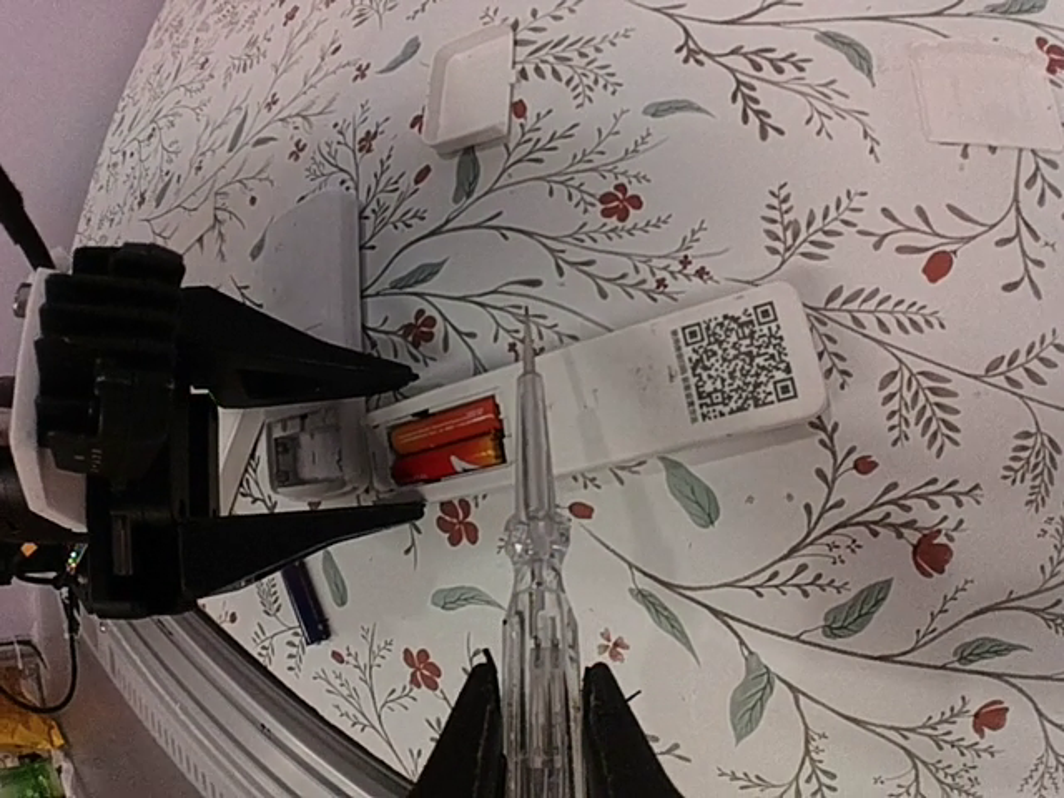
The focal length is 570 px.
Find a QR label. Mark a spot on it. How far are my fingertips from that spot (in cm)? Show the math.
Where the fingertips would meet: pixel (542, 686), depth ≈ 9.3 cm
QR label: pixel (733, 358), depth ≈ 13.5 cm
Ahead = object depth - fingertip depth = 13.5 - 9.3 = 4.2 cm
Right of the fingertips ≈ 4.8 cm
Down from the fingertips ≈ -6.2 cm
Straight-line distance = sqrt(ahead^2 + right^2 + down^2) = sqrt(4.2^2 + 4.8^2 + (-6.2)^2) = 8.9 cm
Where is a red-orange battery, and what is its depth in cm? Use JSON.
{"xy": [482, 453], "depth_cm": 17.0}
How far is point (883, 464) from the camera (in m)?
0.134
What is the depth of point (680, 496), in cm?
16.0
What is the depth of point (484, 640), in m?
0.187
